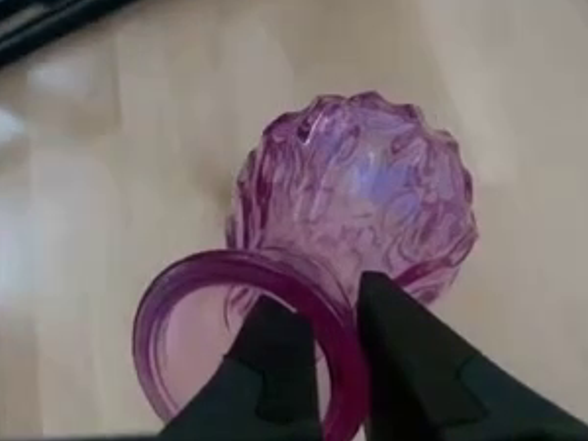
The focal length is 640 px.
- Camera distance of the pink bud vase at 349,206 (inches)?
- 4.9 inches.
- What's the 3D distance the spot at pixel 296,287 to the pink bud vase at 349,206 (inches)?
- 1.3 inches.
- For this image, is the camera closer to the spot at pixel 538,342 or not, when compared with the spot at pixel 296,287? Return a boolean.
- False
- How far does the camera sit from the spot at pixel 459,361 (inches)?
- 2.9 inches.
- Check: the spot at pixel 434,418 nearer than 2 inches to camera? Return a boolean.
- False
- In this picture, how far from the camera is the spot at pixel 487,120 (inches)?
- 15.0 inches.
